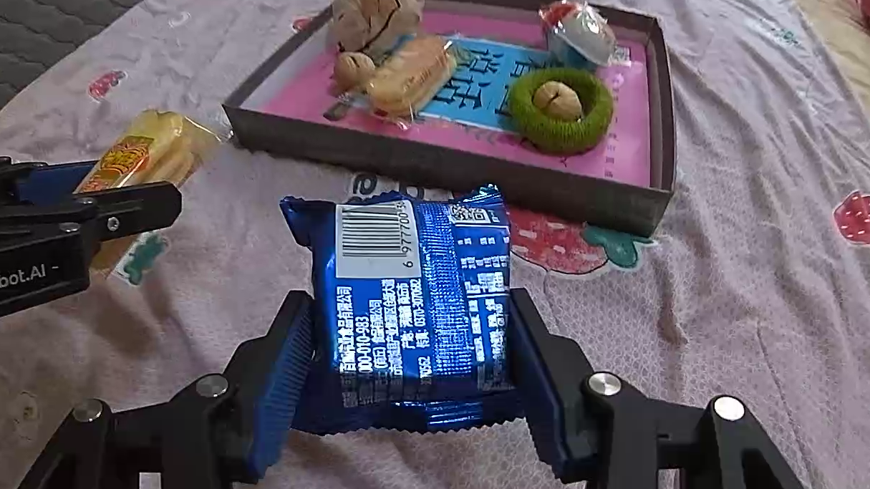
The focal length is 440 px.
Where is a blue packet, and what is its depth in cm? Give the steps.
Location: (412, 278)
Edge pixels: (314, 317), (507, 305)
Apparent span = sqrt((507 - 314)^2 + (317 - 305)^2) = 193 px
Real span ≈ 4.8 cm
Distance = focal length * real span / apparent span = 440 * 4.8 / 193 = 10.9 cm
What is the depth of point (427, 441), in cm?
15.2
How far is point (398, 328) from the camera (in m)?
0.101
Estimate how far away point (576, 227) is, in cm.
23.2
